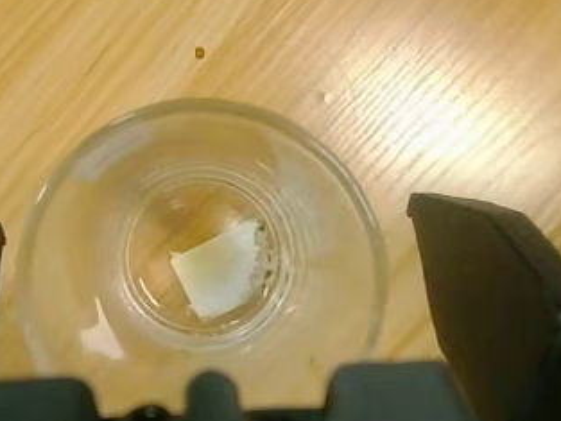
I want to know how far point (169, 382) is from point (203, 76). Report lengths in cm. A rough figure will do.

11 cm

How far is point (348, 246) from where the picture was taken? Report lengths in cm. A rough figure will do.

19 cm

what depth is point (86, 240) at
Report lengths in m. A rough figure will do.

0.17 m

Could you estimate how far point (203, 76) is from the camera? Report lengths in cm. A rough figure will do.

18 cm

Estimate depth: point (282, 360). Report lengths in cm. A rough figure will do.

19 cm

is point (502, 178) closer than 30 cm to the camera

Yes

